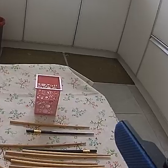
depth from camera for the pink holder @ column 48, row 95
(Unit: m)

0.548 metres or so.

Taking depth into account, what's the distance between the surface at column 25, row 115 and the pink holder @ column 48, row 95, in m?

0.100 metres

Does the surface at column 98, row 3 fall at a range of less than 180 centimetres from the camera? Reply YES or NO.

YES

